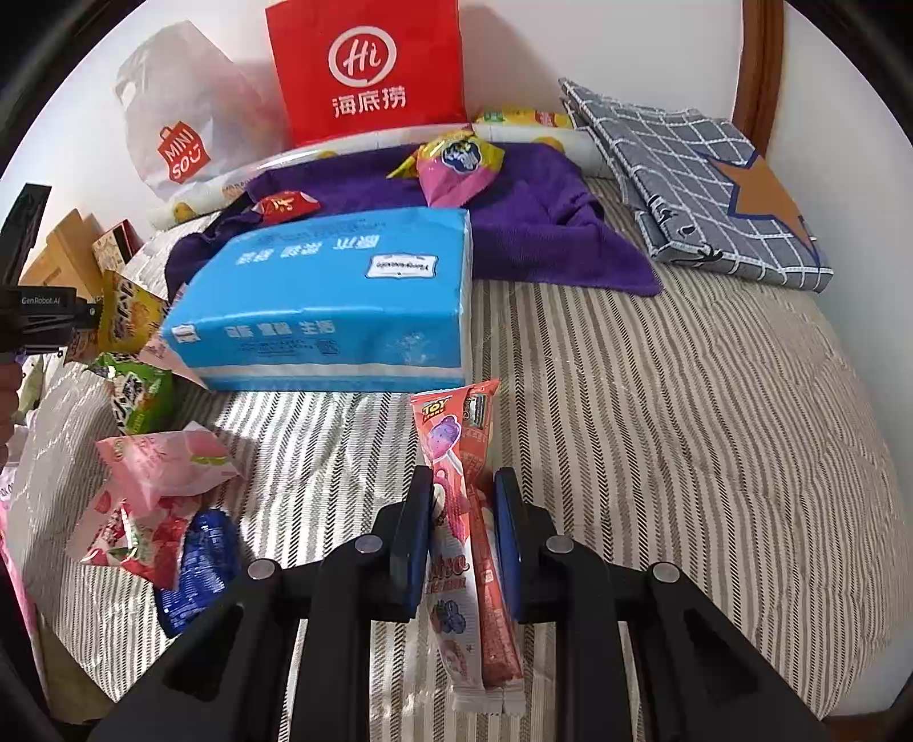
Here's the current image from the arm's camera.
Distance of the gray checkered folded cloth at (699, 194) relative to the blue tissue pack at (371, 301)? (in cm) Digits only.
32.9
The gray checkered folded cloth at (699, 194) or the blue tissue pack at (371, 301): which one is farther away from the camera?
gray checkered folded cloth
